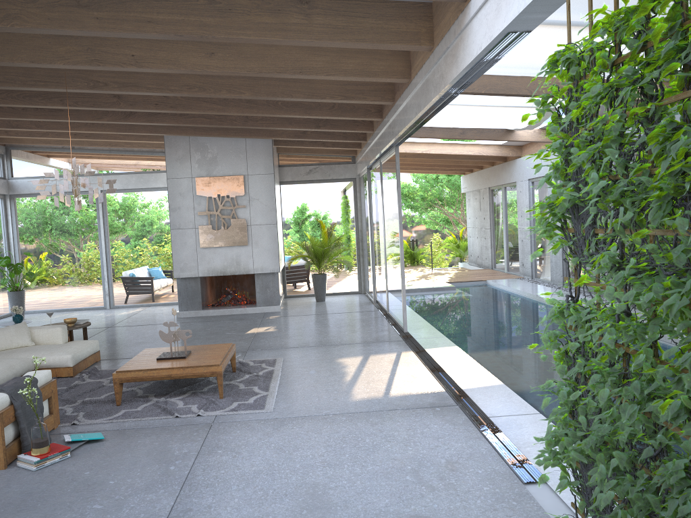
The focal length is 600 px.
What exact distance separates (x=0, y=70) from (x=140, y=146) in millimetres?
5707

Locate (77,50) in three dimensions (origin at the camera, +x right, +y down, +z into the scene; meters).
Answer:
(-2.73, -2.12, 6.10)

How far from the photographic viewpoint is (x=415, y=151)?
49.6 feet

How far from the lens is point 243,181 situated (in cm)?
1148

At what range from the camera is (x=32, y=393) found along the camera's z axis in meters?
4.82

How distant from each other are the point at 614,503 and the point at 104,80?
23.1ft

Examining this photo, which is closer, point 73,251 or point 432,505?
point 432,505

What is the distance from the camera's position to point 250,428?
4971mm

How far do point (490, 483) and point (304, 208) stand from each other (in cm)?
1053

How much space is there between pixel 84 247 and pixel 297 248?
480cm

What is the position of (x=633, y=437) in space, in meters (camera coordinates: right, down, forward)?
(1.07, 0.66, 2.22)

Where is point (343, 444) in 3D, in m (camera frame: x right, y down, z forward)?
(-0.01, 1.40, 4.51)

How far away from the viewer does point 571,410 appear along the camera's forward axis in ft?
9.03

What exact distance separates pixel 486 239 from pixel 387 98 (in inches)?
460

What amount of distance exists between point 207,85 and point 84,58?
62.0 inches

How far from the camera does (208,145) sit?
37.5 feet

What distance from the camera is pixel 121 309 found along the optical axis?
13.3 meters

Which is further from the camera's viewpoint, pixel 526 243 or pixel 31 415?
pixel 526 243

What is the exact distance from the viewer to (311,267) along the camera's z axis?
545 inches

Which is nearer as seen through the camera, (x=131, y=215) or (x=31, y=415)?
(x=31, y=415)

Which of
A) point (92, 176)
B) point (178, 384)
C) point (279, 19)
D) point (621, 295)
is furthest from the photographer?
point (92, 176)

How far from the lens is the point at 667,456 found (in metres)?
2.02

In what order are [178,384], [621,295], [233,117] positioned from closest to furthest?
[621,295] → [178,384] → [233,117]
